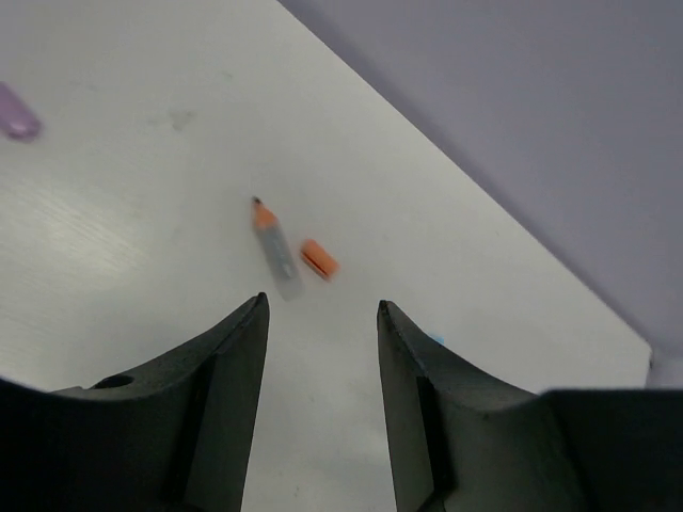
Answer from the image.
1. For someone behind the camera facing the same way, is the pink pen seen at 19,123 on their left-hand side?
Yes
2. If the pink pen seen at 19,123 were nudged slightly rightward in the image, would it get farther sideways from the orange cap seen at 314,255?
No
